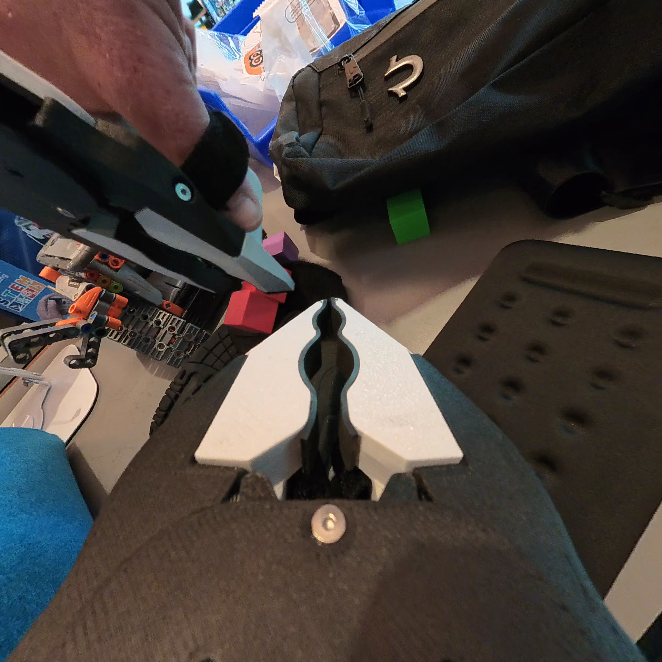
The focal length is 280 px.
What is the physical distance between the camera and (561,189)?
6.48 inches

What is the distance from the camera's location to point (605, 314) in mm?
123

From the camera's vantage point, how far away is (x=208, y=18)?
10.741ft

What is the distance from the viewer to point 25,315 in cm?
34.9

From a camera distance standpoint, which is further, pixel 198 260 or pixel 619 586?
pixel 198 260

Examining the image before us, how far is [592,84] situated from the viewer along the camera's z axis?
0.129 metres

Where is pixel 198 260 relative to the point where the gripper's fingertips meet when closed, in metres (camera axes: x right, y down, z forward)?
(-0.088, -0.031, 0.033)

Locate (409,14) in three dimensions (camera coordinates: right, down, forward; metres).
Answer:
(0.060, -0.243, 0.213)

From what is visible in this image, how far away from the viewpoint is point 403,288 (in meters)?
0.201

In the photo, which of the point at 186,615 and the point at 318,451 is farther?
the point at 318,451

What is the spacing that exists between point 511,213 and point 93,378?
450mm

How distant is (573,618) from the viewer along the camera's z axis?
0.040 metres

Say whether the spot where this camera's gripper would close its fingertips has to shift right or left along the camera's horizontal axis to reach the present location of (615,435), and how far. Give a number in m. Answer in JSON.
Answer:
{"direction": "right", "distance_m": 0.106}

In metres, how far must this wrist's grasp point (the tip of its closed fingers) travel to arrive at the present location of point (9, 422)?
0.487

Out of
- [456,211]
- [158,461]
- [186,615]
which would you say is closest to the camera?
[186,615]

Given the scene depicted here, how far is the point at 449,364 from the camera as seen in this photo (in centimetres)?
14.7

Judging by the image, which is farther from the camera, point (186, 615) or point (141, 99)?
point (141, 99)

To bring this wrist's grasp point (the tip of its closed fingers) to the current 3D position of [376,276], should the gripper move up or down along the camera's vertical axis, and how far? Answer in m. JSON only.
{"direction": "up", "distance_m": 0.027}

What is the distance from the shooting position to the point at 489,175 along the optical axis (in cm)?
21.0

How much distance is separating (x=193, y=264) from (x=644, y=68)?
24.4 centimetres

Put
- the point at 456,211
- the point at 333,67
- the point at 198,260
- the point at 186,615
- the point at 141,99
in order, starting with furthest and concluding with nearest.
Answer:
the point at 333,67, the point at 456,211, the point at 198,260, the point at 141,99, the point at 186,615

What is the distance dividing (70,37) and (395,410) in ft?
0.492

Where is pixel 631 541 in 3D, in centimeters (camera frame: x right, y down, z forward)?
(10.1, 7.1, 9.4)

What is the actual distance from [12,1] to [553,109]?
20.8cm

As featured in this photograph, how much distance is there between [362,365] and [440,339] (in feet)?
0.282

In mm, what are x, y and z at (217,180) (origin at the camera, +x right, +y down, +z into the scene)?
(-50, -65, 121)

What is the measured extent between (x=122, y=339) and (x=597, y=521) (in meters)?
0.296
